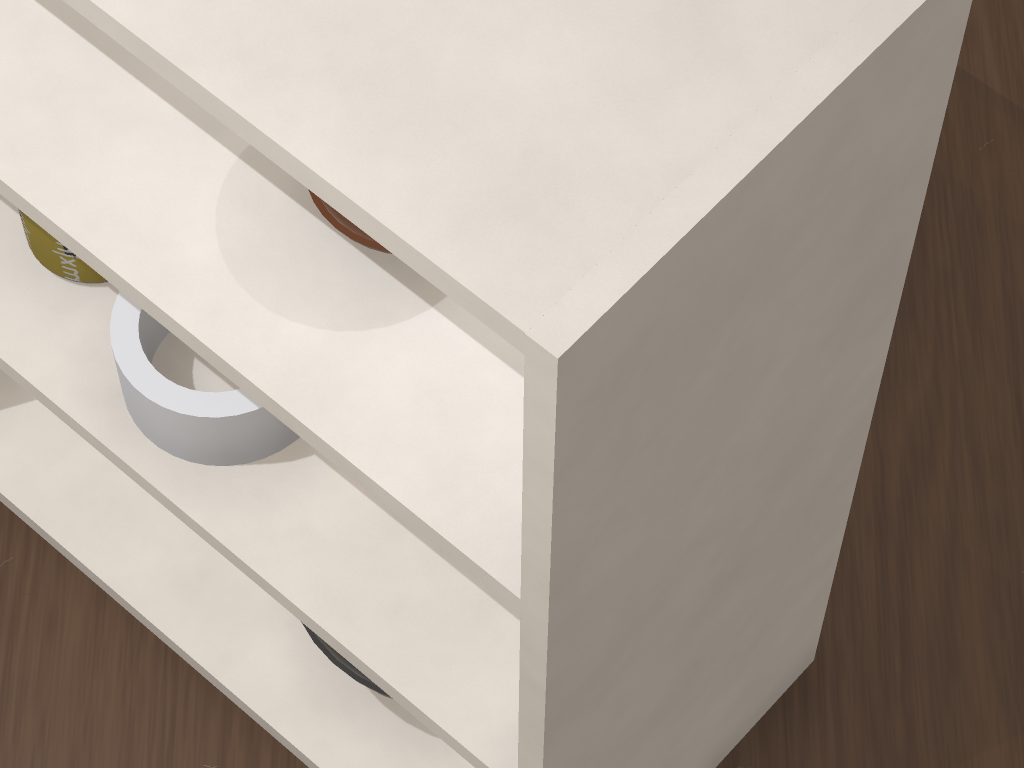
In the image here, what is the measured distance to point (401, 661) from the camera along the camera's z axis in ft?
4.196

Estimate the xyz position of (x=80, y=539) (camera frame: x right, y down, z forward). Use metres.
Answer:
(-0.240, 0.087, 1.535)

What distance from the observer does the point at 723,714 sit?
1418 millimetres

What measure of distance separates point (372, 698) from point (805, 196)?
57.7 cm

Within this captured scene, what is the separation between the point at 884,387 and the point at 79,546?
1.546 feet

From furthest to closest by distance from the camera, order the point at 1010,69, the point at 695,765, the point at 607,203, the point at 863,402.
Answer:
the point at 1010,69
the point at 695,765
the point at 863,402
the point at 607,203

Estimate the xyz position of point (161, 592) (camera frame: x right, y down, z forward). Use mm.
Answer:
(-193, 115, 1519)

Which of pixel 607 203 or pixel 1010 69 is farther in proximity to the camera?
pixel 1010 69

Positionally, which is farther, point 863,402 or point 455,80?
point 863,402

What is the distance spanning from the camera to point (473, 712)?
1266 millimetres

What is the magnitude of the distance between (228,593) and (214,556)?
0.080ft

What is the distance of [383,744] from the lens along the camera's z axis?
1.474 m

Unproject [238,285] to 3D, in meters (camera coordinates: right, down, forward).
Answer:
(-0.114, -0.041, 1.144)

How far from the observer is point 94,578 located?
1.532 m

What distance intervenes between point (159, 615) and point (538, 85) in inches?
25.29

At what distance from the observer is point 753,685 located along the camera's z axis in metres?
1.432

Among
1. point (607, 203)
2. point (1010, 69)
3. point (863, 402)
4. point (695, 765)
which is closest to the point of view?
point (607, 203)

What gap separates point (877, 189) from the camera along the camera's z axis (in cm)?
106.0

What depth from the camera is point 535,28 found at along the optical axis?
0.960 m

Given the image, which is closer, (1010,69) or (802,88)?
(802,88)

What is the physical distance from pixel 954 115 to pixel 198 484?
1.984 ft

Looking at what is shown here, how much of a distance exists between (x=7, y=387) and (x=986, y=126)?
61.4cm

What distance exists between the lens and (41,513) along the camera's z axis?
1543mm
